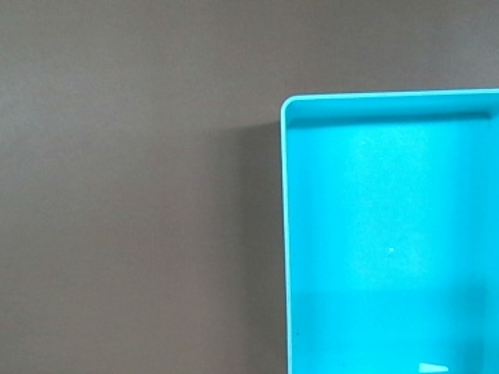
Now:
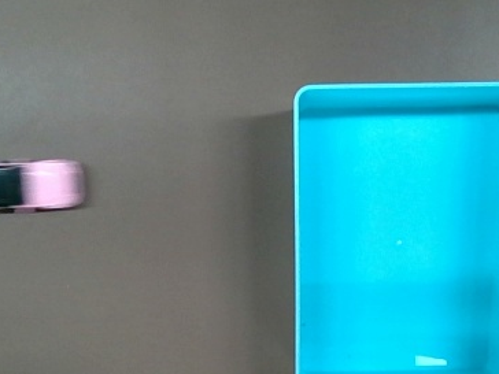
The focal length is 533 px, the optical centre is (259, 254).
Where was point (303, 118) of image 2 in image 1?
[291, 128]
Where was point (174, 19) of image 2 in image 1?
[163, 33]
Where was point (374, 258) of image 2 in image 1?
[367, 266]
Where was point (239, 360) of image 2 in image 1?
[233, 371]
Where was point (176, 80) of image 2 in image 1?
[165, 93]
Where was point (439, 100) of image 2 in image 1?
[427, 108]
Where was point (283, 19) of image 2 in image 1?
[270, 31]
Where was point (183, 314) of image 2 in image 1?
[176, 325]
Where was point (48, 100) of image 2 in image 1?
[39, 115]
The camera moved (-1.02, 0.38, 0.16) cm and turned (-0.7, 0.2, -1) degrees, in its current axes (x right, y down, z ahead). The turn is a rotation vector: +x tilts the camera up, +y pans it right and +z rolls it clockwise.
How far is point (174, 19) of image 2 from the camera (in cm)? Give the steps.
In image 1: (163, 33)
Lens distortion: small
With the camera's turn undone = (163, 33) rotated by (0.7, -0.2, 1) degrees = (165, 24)
Parallax in x = 165 - 174 = -9 px, too small to triangulate
Depth by eye: about 55.0 cm
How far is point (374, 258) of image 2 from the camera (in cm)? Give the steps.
In image 1: (367, 266)
Lens distortion: small
With the camera's turn undone = (367, 266) rotated by (0.7, -0.2, 1) degrees = (365, 261)
Parallax in x = 365 - 374 = -9 px, too small to triangulate
Depth by eye: about 58.7 cm
